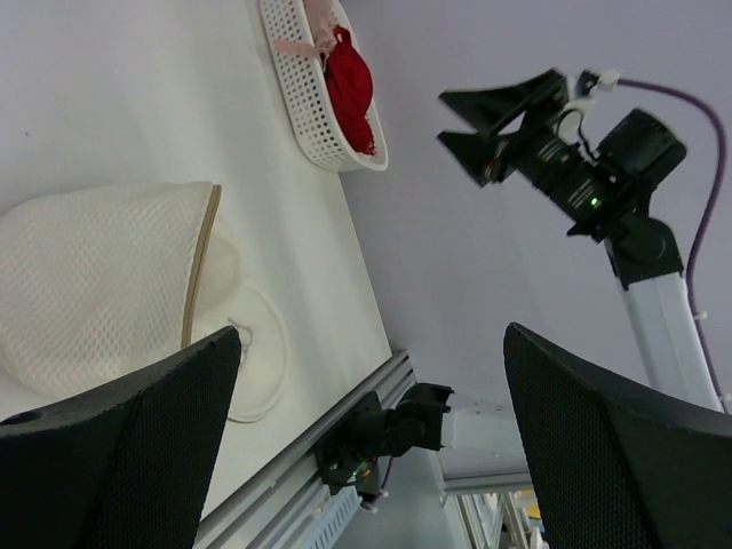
Question: Could you estimate how far the point at x=477, y=334 is from the camera?
1. 47.6 centimeters
2. 14.1 centimeters
3. 87.6 centimeters
4. 25.9 centimeters
Answer: 3

Question: camera to the red bra at x=350, y=82 distance pls
1. 145.6 centimeters
2. 70.0 centimeters
Answer: 2

Question: What depth would a depth sensor at the camera report for the point at x=74, y=336?
1. 13.4 centimeters
2. 29.1 centimeters
3. 63.5 centimeters
Answer: 2

Question: From the camera, how far is the point at x=39, y=400?
1. 53.7 centimeters
2. 9.5 centimeters
3. 16.9 centimeters
4. 30.1 centimeters
Answer: 4

Question: Checking: how far is the point at x=272, y=503 from my camera right now?
1. 92.7 centimeters
2. 181.0 centimeters
3. 353.5 centimeters
4. 47.5 centimeters
Answer: 4

Question: how far away is the point at x=635, y=112 from the camera in this shot
1. 10.4 centimeters
2. 44.2 centimeters
3. 21.5 centimeters
Answer: 2

Question: Work out how far the point at x=135, y=455 is from the camera's viewpoint.
1. 2.6 centimeters
2. 5.7 centimeters
3. 3.8 centimeters
4. 8.5 centimeters
Answer: 4

